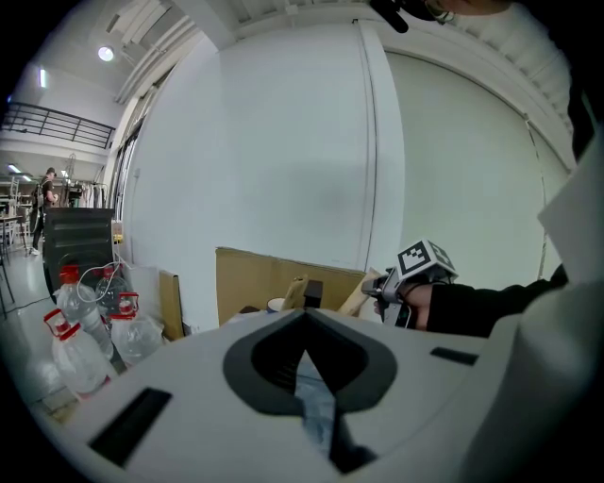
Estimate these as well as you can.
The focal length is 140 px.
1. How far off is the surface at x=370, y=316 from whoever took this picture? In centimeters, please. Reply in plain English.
It's about 42.5 cm away.
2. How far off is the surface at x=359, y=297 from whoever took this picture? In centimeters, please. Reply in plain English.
It's about 33.3 cm away.
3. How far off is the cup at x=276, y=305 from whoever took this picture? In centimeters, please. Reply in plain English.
It's about 37.1 cm away.
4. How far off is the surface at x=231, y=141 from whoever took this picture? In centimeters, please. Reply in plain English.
It's about 54.0 cm away.
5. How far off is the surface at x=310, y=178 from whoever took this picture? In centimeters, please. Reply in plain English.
It's about 47.5 cm away.
